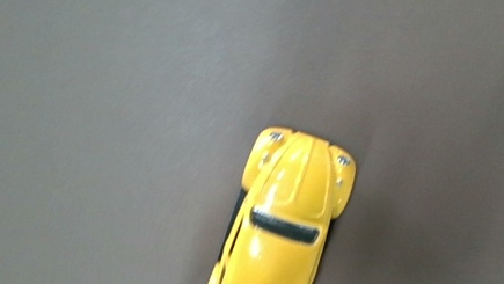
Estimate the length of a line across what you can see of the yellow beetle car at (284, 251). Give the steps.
Actual span ~ 4.3 cm
Edge pixels: (227, 230), (318, 264)
Span in pixels = sqrt((318 - 227)**2 + (264 - 230)**2) = 97 px
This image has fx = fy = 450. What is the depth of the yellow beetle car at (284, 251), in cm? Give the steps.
Depth = focal length * actual span / span in pixels = 450 * 4.3 / 97 = 19.9 cm
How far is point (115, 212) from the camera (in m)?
0.22
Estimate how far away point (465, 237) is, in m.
0.23
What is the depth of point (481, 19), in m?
0.21
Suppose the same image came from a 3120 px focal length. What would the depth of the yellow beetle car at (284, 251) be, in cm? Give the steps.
Depth = focal length * actual span / span in pixels = 3120 * 4.3 / 97 = 138.3 cm
